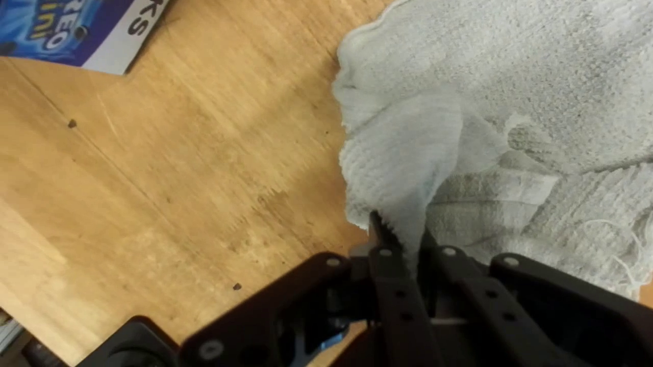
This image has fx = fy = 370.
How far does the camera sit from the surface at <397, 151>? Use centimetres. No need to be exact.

17 cm.

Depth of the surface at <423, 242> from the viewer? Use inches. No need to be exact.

5 in.

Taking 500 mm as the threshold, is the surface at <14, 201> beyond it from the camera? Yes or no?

No.

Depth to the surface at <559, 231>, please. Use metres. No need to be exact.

0.22 m.

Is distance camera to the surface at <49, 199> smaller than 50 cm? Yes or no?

Yes.

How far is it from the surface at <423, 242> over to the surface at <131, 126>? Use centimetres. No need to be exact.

20 cm.

